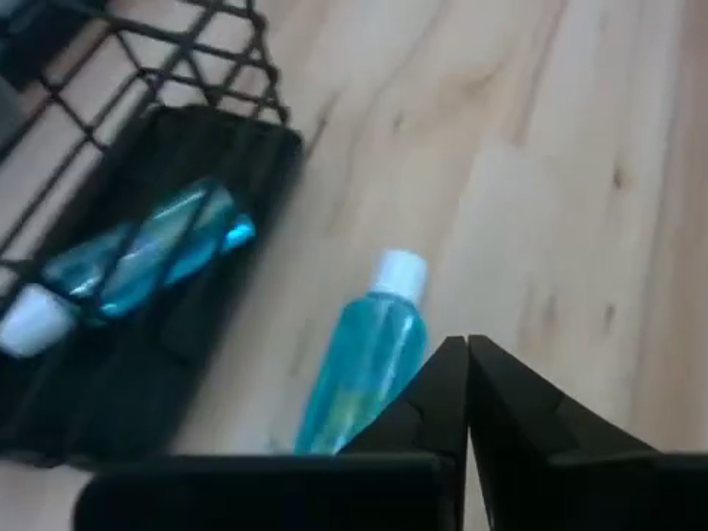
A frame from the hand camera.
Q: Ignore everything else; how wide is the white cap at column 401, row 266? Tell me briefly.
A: Roughly 21 mm.
